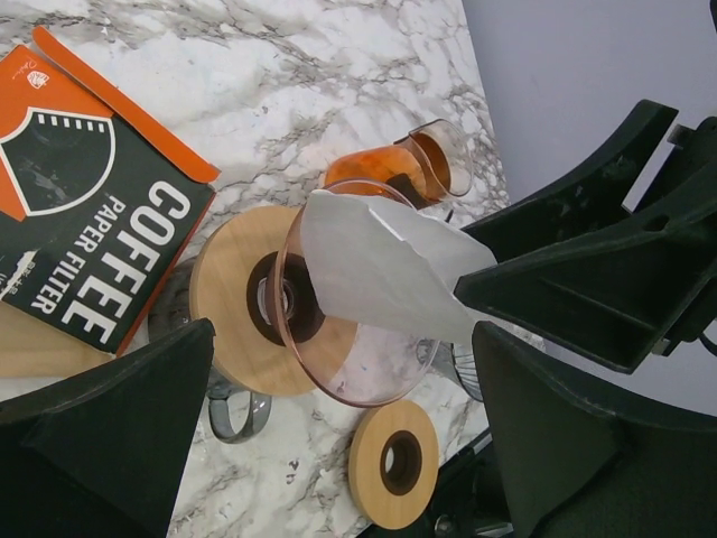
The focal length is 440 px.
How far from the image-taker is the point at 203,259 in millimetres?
243

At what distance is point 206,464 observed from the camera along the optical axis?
0.331m

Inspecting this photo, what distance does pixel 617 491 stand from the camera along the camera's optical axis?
0.067 metres

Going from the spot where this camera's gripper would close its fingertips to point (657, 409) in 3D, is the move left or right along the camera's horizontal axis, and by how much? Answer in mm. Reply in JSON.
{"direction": "right", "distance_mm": 57}

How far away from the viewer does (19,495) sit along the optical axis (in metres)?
0.065

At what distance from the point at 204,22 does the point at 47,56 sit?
0.180 metres

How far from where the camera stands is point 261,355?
0.258 m

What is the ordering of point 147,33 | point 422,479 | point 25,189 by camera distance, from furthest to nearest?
point 422,479
point 147,33
point 25,189

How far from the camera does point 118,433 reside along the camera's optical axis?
9.1 centimetres

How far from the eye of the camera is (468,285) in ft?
0.626

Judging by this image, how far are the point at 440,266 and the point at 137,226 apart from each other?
0.195 meters

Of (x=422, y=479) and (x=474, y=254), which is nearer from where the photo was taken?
(x=474, y=254)

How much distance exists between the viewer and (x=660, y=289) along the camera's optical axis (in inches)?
6.94

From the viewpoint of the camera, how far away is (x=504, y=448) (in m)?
0.118

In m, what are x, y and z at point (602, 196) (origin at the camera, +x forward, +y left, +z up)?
(0.220, -0.121, 0.039)

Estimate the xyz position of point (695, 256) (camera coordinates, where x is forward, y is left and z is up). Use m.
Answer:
(0.164, -0.126, 0.007)

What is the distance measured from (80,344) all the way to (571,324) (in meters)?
0.264

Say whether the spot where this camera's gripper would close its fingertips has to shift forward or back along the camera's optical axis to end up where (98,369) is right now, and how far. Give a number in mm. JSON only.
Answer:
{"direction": "back", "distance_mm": 50}

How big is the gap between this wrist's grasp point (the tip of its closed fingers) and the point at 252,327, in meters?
0.123

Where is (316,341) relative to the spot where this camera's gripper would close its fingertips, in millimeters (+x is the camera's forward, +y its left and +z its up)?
(137, 23, -25)

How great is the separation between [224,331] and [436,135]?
266 mm

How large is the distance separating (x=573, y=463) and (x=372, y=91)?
0.526 meters

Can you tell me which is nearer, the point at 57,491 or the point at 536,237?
the point at 57,491

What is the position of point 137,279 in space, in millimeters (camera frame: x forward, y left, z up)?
(270, 139, -3)

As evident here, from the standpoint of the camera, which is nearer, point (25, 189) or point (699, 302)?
point (699, 302)

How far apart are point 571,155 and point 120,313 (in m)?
0.676

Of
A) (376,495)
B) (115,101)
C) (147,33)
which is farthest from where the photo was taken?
(376,495)
